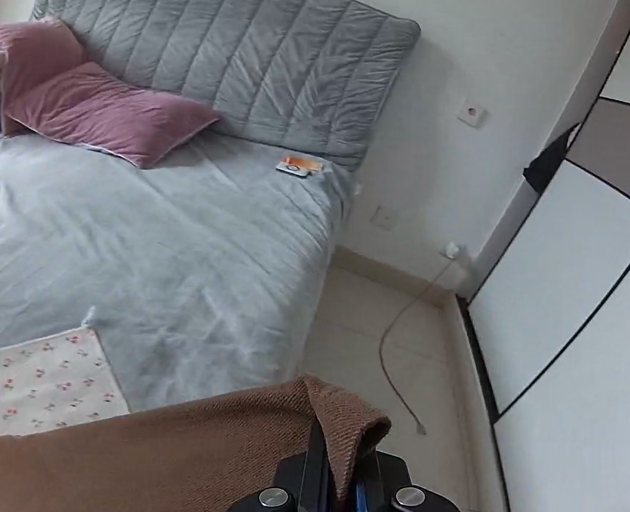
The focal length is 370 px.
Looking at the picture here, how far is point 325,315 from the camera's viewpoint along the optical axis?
4.384 ft

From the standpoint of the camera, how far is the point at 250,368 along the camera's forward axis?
0.478 m

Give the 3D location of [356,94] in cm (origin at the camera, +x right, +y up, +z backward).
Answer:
(12.3, 53.4, -111.7)

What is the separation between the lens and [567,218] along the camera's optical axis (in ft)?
3.231

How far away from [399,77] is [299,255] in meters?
0.802

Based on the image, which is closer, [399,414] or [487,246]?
[399,414]

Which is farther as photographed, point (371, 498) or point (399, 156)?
point (399, 156)

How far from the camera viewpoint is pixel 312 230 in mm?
878

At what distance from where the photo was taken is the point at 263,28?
3.477 feet

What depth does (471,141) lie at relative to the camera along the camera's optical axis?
1.212 m

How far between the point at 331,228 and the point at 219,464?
2.702 ft

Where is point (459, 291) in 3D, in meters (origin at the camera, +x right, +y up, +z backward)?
(0.619, -0.138, -1.487)

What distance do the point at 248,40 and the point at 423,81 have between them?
1.973 feet

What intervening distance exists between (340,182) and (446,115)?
0.462 meters

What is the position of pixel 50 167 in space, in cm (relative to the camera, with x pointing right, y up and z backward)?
(-68.8, 27.0, -76.4)

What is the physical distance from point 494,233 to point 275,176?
0.869 meters

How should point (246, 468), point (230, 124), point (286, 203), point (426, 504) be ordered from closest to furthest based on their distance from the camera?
point (426, 504)
point (246, 468)
point (286, 203)
point (230, 124)

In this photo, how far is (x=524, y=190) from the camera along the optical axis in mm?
1238

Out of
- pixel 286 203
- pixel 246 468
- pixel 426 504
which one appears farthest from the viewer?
pixel 286 203

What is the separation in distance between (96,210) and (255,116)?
64.6cm

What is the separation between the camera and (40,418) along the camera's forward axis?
0.914ft

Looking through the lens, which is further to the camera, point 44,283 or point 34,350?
point 44,283

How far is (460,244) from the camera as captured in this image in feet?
4.576
